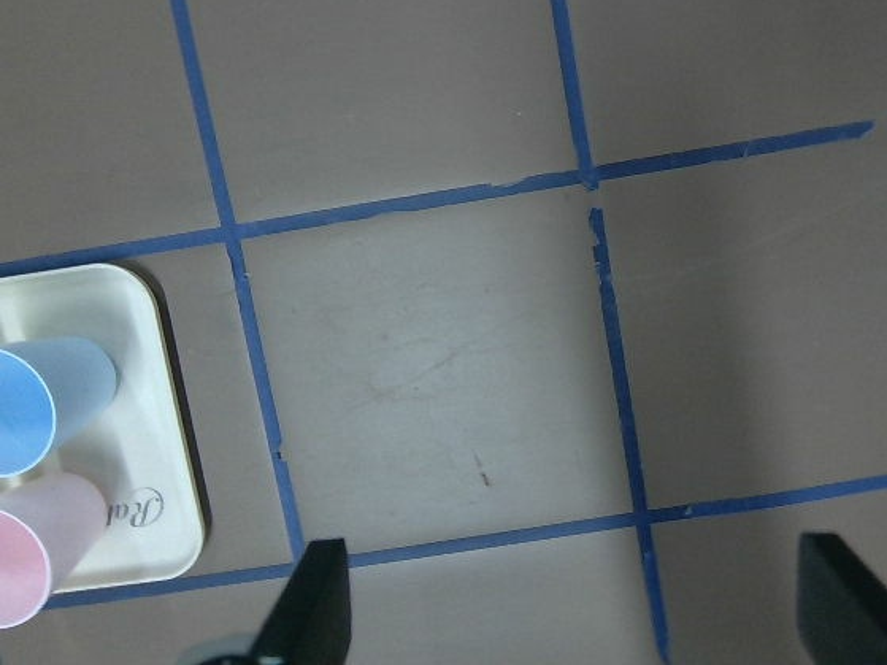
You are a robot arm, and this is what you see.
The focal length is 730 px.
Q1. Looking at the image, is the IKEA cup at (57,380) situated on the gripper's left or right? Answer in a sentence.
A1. Horizontally, the IKEA cup at (57,380) is offset from the gripper to the left.

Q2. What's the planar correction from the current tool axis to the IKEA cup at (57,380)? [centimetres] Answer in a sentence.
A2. Aligning the claw with the IKEA cup at (57,380) in the end effector's frame takes 28.4 cm left and 2.7 cm down.

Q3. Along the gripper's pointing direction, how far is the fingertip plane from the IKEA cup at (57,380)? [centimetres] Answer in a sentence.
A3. The forward offset of the IKEA cup at (57,380) from the gripper's fingertips along the gripper's axis is 27.6 cm.

